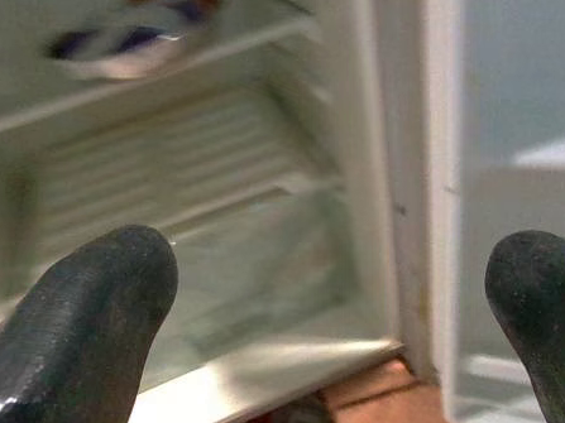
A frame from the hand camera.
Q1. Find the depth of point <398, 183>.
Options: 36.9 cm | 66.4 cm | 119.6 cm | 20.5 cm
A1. 36.9 cm

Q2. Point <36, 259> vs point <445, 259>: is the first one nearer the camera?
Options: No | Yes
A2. No

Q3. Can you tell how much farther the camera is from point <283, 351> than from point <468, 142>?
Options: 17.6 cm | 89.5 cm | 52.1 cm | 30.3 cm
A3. 30.3 cm

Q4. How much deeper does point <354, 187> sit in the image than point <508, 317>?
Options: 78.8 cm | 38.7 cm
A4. 38.7 cm

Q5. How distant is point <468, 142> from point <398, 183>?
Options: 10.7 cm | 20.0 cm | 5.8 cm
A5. 5.8 cm

